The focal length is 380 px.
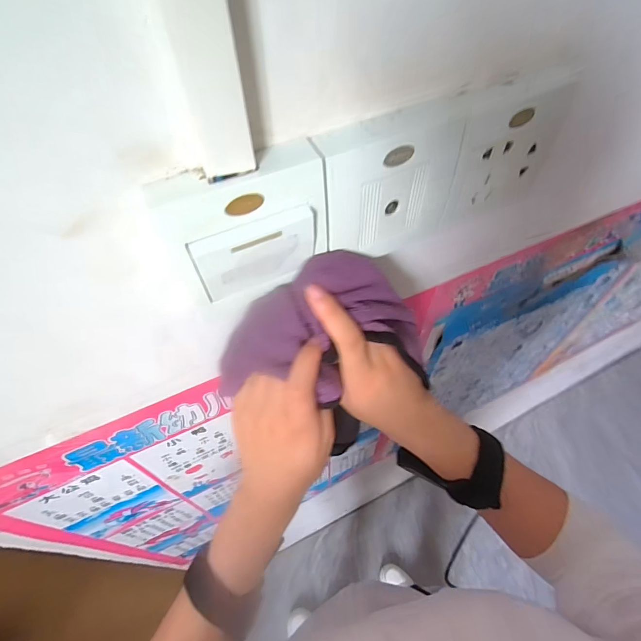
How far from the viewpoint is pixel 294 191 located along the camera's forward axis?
0.634ft

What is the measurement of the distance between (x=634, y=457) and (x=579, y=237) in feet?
4.415

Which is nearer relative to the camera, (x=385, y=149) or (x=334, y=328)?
(x=385, y=149)

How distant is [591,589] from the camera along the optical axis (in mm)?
270

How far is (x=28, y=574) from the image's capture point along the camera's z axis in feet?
2.111

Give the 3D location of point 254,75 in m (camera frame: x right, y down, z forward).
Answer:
(-0.029, -0.107, 0.166)

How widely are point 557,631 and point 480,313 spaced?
1.115ft

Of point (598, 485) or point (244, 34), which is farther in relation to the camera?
point (598, 485)

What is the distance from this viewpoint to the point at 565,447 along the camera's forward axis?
1.373 m

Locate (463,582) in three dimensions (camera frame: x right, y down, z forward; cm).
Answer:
(43.2, 79.6, 115.1)

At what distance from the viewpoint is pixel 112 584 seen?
731 millimetres

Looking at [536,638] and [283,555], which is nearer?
[536,638]

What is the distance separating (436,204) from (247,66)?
0.144 m

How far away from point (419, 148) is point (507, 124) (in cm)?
6.1

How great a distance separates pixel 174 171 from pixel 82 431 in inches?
9.09

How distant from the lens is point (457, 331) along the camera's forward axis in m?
0.492

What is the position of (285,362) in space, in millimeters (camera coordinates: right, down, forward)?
(-22, 27, 238)

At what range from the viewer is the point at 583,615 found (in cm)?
26.5

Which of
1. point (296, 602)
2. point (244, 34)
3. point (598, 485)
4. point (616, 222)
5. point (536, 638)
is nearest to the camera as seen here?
point (244, 34)

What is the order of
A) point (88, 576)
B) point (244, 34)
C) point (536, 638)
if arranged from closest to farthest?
point (244, 34) < point (536, 638) < point (88, 576)

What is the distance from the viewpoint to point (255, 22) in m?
0.151

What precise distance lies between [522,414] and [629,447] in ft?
1.219

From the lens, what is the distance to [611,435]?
1.395 meters
